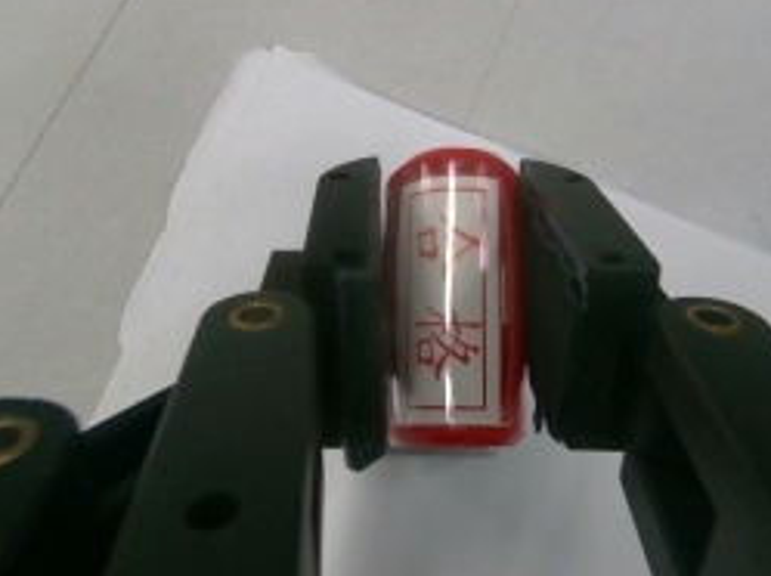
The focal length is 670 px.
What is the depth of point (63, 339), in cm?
14.6
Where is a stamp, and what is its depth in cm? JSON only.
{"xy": [453, 295], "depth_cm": 10.3}
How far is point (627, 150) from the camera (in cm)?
16.5
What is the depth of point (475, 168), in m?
0.108
